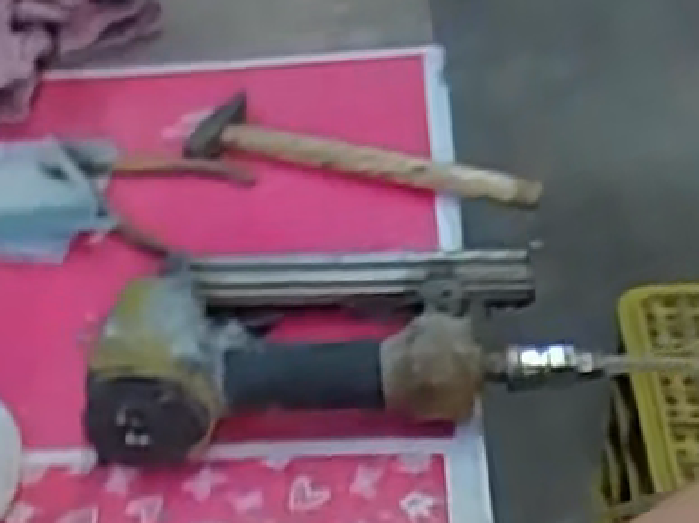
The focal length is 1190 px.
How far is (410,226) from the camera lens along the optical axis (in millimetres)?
799

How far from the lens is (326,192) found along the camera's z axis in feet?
2.637

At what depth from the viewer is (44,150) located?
83.2 cm

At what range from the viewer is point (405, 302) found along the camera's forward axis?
0.666m

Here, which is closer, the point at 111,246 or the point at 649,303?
the point at 111,246

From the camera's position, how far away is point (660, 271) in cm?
183.2

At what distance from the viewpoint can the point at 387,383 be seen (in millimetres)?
605

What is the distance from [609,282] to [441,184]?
104.6 centimetres

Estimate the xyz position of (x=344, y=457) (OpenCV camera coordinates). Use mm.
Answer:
(-3, 99, 606)

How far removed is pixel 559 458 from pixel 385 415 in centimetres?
103.5

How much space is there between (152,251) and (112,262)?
1.02 inches

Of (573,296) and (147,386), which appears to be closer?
(147,386)

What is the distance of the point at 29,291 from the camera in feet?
2.380

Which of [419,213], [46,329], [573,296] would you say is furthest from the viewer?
[573,296]

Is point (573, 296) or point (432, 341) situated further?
point (573, 296)

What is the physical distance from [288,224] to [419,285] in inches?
6.66

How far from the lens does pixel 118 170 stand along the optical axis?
2.694 feet

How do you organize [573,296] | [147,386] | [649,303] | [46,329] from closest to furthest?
1. [147,386]
2. [46,329]
3. [649,303]
4. [573,296]

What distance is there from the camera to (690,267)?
1864mm

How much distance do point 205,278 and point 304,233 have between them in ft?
0.496

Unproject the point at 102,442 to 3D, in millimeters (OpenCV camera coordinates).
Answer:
(-122, 90, 581)

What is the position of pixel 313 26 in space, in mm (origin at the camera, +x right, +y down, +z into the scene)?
(-31, -206, 1037)
